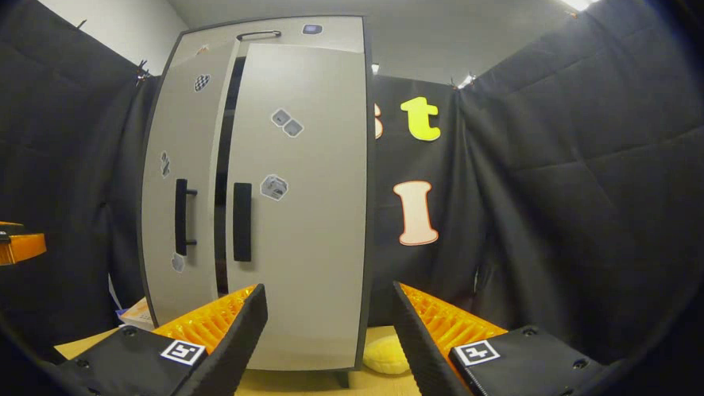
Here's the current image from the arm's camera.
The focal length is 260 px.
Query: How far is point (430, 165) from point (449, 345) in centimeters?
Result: Around 109.2 cm
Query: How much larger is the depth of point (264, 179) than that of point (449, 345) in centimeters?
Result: Around 30.4 cm
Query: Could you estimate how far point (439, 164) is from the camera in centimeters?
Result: Around 111.0 cm
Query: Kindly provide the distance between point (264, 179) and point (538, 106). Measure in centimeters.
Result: Around 98.2 cm
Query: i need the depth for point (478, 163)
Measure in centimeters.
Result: Around 106.3 cm
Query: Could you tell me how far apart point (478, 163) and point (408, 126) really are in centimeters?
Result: Around 38.8 cm
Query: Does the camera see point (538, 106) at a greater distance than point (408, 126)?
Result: No
